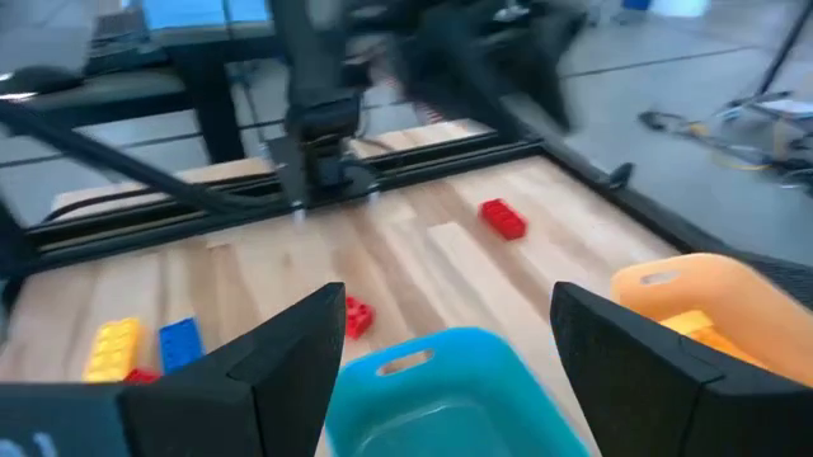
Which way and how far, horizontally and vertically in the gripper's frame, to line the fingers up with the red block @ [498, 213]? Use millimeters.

Right by 101 mm and down by 113 mm.

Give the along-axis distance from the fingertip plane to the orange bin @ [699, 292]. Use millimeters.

Around 259 mm.

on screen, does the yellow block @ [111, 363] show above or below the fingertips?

Below.

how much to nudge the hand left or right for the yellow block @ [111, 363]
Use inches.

Left by 10.6 in.

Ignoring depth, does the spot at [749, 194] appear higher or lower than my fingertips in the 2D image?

Higher.

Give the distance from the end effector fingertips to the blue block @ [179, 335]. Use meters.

Around 0.356 m.

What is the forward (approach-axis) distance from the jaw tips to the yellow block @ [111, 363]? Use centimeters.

Around 19.0 cm.

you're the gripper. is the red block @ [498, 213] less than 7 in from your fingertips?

No.

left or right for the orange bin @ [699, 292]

Right.

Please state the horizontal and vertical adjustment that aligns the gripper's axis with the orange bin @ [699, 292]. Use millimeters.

Right by 272 mm and down by 143 mm.

